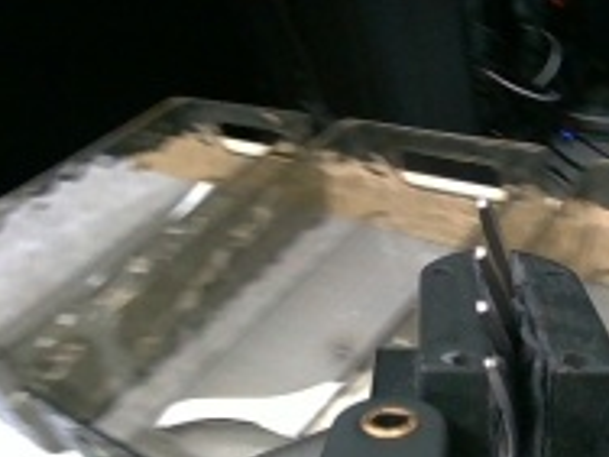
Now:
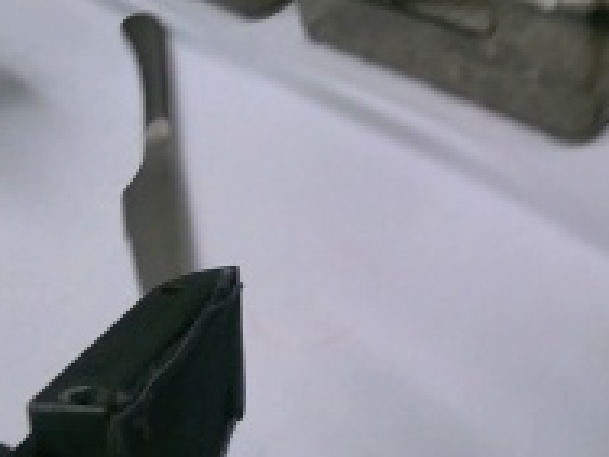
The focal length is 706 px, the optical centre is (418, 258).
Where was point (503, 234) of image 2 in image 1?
out of view
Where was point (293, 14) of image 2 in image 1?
[89, 450]
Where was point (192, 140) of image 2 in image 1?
out of view
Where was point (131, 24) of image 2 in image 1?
out of view
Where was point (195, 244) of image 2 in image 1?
out of view
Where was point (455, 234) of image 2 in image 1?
out of view
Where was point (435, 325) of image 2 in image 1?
out of view
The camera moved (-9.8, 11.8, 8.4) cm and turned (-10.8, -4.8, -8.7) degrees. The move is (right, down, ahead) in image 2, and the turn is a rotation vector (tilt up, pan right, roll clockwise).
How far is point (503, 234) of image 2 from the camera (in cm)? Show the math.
Same point in image 1: out of view, so can't triangulate
Estimated depth ≈ 21.3 cm
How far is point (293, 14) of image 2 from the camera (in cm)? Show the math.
Same point in image 1: (89, 450)
Lens distortion: small
Without the rotation = (89, 450) rotated by (10.8, 4.8, 8.7) degrees = (152, 265)
Disparity in y = 265 - 14 = 251 px
Pixels from centre = 265 - 258 = 7 px
Depth = (focal length · move down - pixels from centre · move ahead) / disparity = (706 · 11.8 - 7 · 8.4) / 251 = (8330.8 - 58.8) / 251 = 8272 / 251 = 33.0 cm
